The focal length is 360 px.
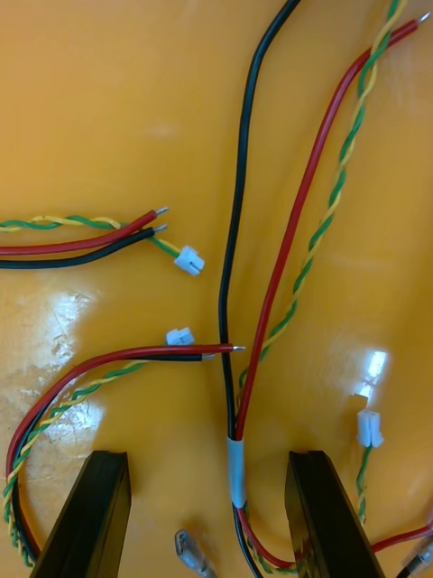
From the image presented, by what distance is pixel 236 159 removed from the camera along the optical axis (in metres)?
0.074

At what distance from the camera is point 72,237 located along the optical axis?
3.06 inches

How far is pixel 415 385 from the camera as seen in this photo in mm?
93

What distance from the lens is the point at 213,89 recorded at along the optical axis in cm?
7.0

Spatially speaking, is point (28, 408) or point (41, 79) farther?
point (28, 408)

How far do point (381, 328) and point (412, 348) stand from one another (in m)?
0.011

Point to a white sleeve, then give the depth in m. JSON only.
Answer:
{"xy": [236, 470], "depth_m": 0.096}

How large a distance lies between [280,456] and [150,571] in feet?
0.201

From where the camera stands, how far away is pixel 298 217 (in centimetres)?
7.6

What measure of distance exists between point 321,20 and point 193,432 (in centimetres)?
9.8

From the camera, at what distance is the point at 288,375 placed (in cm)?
9.1

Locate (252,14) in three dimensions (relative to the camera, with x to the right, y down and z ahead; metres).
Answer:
(0.008, -0.051, 0.066)

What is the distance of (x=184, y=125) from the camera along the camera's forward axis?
0.235ft

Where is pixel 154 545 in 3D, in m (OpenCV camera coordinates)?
(-0.017, 0.081, 0.110)

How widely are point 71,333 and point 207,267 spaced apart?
1.44 inches

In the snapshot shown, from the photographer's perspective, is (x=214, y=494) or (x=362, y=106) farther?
(x=214, y=494)

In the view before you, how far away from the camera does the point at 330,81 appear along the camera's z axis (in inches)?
2.74

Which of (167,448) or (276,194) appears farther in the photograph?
(167,448)
